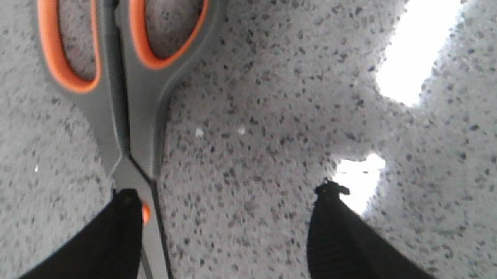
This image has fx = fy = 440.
**Question:** To center the scissors at (124, 72) on the gripper's axis, what sideways and vertical motion is required (inches)?
**Answer:** left: 1.5, up: 0.8

**Question:** How much approach distance remains between the fingertips and the scissors at (124, 72) (inches)? Leave out the unit.
**Answer:** 2.6

